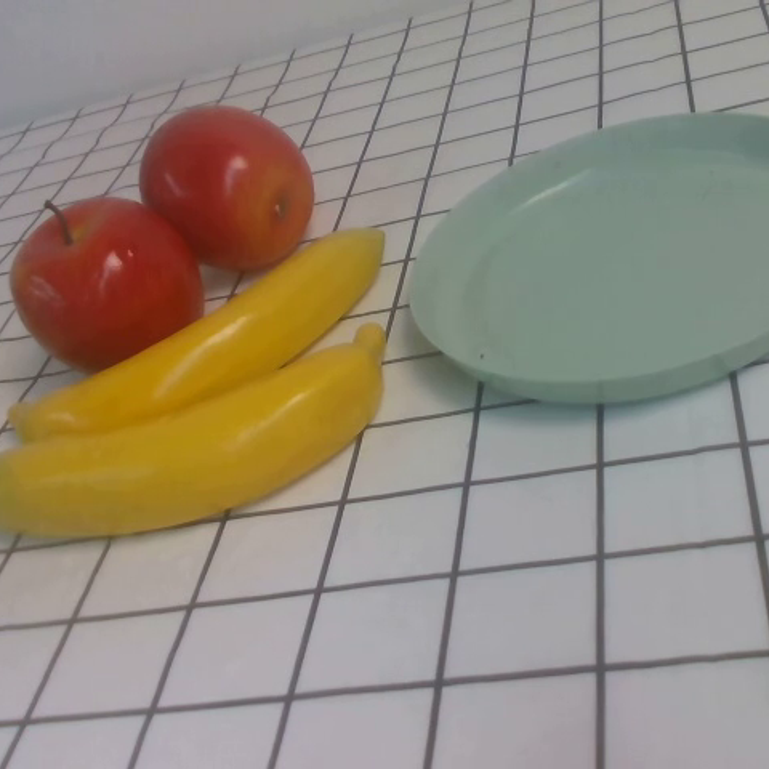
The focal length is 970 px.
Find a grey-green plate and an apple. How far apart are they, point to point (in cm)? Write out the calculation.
Grey-green plate: at (643, 257), depth: about 40.8 cm
Apple: at (223, 175), depth: about 45.6 cm
Difference in the image plane: about 19.4 cm
Depth difference = 45.6 - 40.8 = 4.8 cm
Total distance = sqrt(difference in the image plane^2 + depth difference^2) = sqrt(19.4^2 + 4.8^2) = 20.0 cm
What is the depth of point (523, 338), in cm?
39.3
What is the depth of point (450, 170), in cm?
52.5
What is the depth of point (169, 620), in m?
0.343
